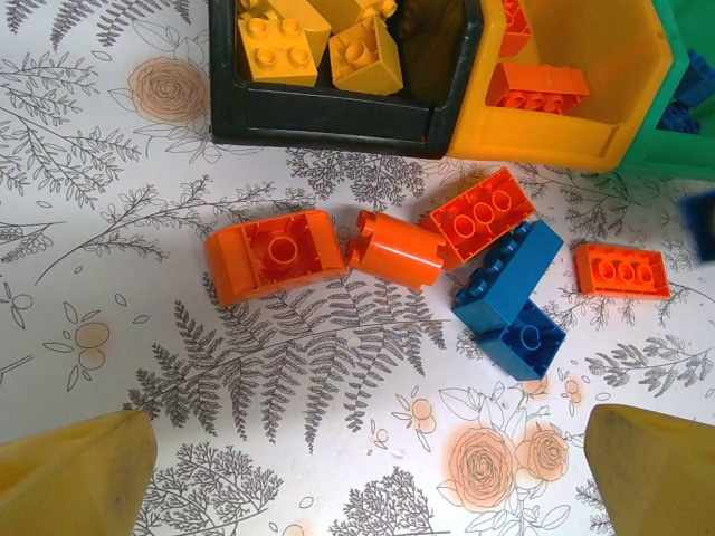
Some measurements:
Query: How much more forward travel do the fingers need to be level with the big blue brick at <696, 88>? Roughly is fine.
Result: around 0.26 metres
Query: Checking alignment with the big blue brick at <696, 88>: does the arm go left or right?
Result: right
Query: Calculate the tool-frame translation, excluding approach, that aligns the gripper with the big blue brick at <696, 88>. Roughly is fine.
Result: right: 0.23 metres, then up: 0.05 metres
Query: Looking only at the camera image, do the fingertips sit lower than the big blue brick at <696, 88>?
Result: yes
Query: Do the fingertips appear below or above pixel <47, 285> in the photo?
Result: below
